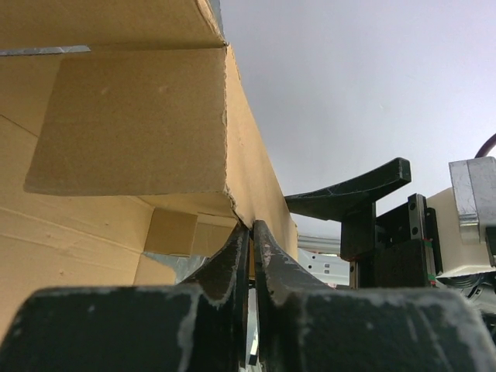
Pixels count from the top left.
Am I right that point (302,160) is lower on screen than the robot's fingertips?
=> No.
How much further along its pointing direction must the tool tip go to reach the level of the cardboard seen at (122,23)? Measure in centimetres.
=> About 4.1 cm.
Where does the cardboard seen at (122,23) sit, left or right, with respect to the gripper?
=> Left.
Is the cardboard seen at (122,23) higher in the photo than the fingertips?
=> Yes.
